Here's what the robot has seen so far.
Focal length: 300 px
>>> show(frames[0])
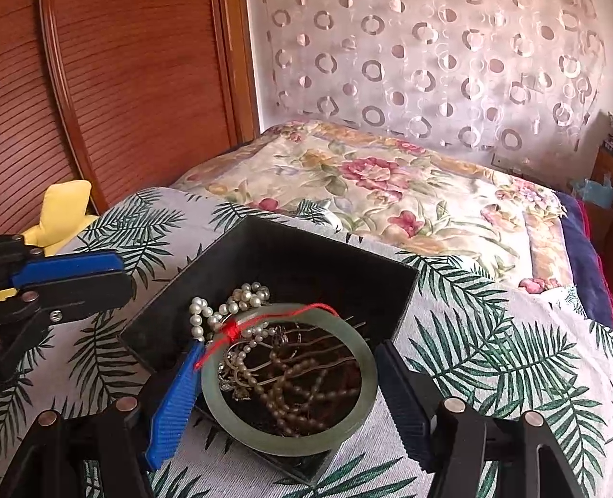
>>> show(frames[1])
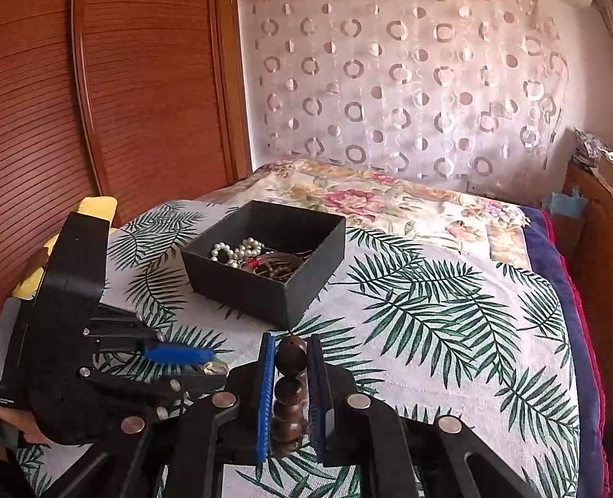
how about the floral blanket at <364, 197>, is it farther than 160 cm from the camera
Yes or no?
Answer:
No.
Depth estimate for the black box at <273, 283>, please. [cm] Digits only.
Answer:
23.1
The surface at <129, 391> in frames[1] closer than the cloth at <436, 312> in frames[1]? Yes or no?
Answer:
Yes.
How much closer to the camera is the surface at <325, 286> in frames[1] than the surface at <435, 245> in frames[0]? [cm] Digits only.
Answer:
37.9
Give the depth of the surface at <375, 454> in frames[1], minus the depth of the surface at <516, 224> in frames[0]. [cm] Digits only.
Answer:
-71.7
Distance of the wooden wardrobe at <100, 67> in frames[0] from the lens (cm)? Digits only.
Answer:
59.2
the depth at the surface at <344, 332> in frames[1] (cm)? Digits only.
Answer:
25.4
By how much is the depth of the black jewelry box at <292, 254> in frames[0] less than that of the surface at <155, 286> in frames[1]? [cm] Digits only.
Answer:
11.8
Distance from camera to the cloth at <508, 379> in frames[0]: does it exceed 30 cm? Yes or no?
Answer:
No.
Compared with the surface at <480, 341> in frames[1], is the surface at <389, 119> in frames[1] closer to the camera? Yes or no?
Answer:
No.
